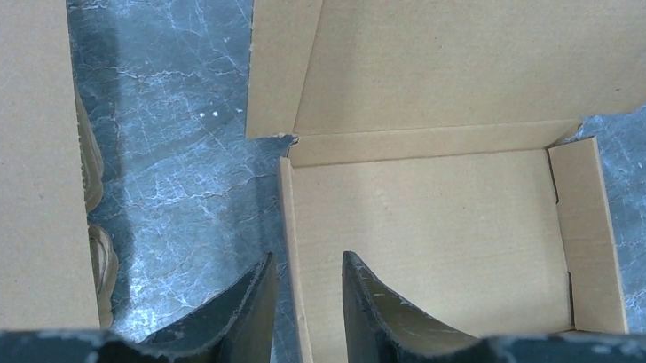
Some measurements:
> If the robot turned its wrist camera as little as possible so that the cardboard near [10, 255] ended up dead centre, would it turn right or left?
left
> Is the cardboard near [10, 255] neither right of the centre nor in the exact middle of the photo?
yes
